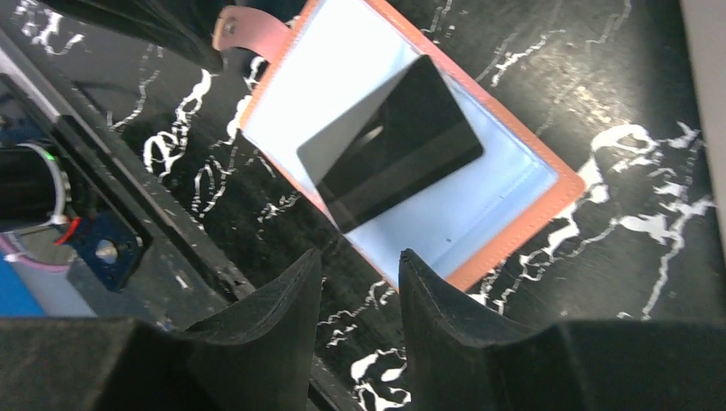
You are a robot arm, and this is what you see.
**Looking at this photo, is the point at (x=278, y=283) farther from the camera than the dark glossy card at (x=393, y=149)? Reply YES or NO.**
NO

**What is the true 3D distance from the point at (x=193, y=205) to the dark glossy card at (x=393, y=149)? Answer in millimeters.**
151 millimeters

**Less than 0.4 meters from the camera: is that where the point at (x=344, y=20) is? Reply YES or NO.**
YES

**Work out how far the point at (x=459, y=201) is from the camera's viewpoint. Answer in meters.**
0.184 meters

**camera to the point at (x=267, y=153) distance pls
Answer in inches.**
8.5 inches

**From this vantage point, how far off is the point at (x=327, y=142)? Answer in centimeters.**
19.8 centimeters

